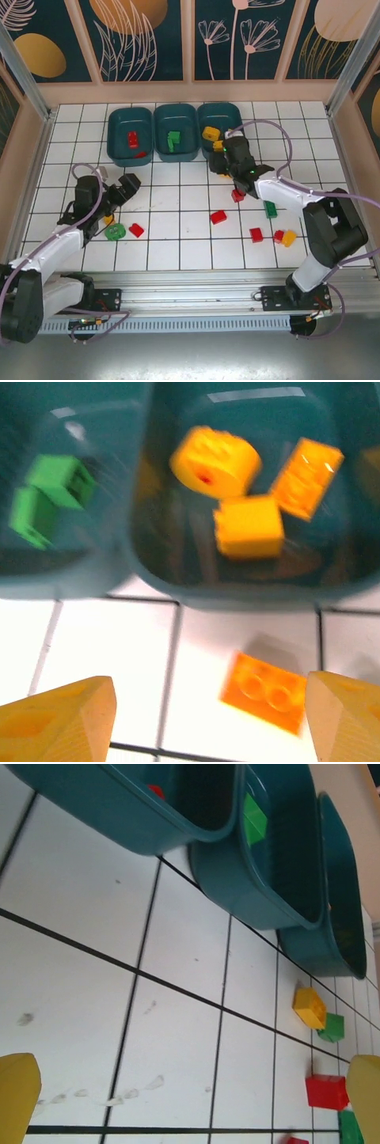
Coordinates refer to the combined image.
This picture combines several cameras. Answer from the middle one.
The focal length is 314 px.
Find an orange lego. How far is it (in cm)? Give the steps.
Pixel: (269, 691)
Edge pixels: (257, 717), (277, 667)
Apparent size = √((277 - 257)² + (717 - 667)²) = 54 px
Actual size ≈ 3.0 cm
Depth = focal length × actual size / apparent size = 314 × 3.0 / 54 = 17.4 cm
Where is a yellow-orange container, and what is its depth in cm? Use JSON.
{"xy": [360, 584], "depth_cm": 15.2}
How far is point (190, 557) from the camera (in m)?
0.24
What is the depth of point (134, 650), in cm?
22.4
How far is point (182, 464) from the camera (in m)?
0.24
